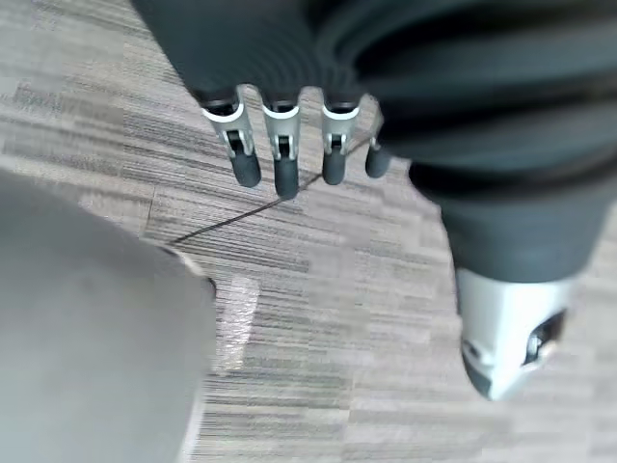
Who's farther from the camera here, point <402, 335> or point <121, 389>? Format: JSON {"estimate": "point <402, 335>"}
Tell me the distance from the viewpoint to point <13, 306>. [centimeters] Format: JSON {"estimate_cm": 8.3}
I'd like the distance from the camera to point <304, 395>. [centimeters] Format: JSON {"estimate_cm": 62.9}
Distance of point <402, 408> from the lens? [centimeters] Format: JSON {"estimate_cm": 70.7}
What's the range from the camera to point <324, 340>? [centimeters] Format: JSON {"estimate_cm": 64.8}
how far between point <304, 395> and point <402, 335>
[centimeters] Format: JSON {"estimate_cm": 27.3}
